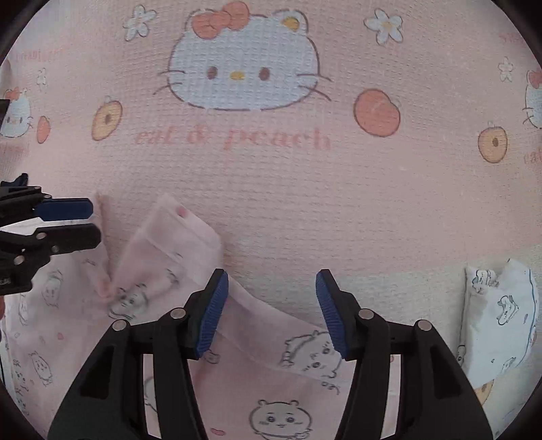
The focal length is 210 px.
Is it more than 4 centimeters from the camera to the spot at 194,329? yep
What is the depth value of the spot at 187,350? 6.2 centimeters
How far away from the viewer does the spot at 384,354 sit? 5.3 centimeters
